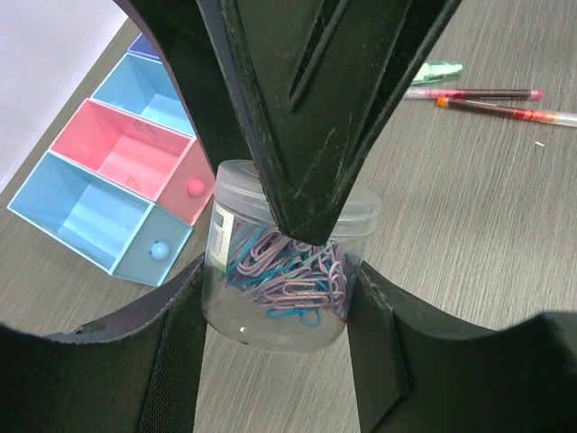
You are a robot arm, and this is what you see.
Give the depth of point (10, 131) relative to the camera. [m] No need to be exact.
0.47 m
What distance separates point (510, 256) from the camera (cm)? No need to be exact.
32 cm
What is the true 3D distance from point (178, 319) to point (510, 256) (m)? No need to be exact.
0.32 m
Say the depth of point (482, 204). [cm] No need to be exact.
34 cm
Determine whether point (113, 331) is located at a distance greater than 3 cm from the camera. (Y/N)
Y
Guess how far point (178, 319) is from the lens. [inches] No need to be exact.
4 in
